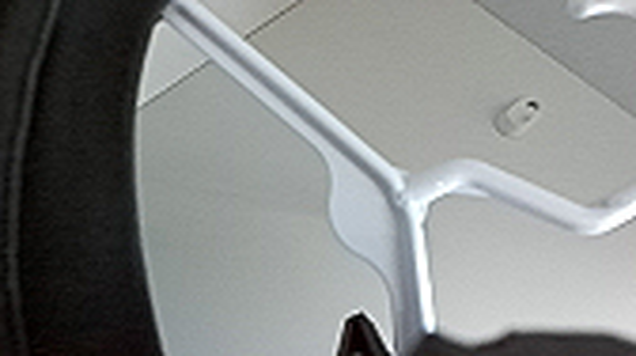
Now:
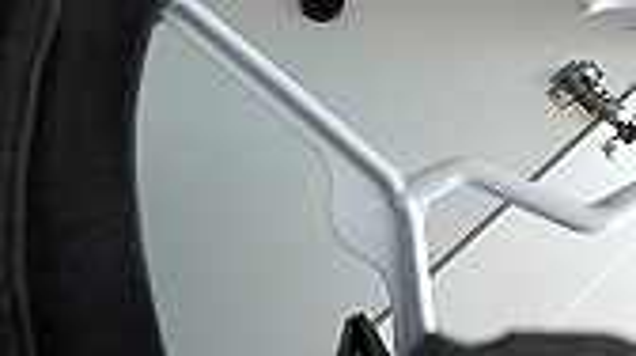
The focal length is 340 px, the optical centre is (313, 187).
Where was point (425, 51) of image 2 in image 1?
[525, 294]
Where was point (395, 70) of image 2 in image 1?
[490, 319]
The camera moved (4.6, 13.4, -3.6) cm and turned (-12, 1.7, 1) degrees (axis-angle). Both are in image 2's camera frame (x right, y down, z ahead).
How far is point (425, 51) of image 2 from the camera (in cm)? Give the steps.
Match in image 1: (525, 294)
Lens distortion: small
With the camera's turn undone = (525, 294) rotated by (12, -1.7, -1) degrees = (504, 215)
Disparity in y = 215 - 51 = 164 px
Pixels from centre = 215 - 187 = 28 px
Depth = (focal length * move down - pixels from centre * move ahead) / disparity = (340 * 13.4 - 28 * (-3.6)) / 164 = (4556 - (-100.8)) / 164 = 4656.8 / 164 = 28.4 cm
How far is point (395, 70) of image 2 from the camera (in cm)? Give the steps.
Match in image 1: (490, 319)
Lens distortion: small
With the camera's turn undone = (490, 319) rotated by (12, -1.7, -1) degrees = (470, 238)
Disparity in y = 238 - 70 = 168 px
Pixels from centre = 238 - 187 = 51 px
Depth = (focal length * move down - pixels from centre * move ahead) / disparity = (340 * 13.4 - 51 * (-3.6)) / 168 = (4556 - (-183.6)) / 168 = 4739.6 / 168 = 28.2 cm
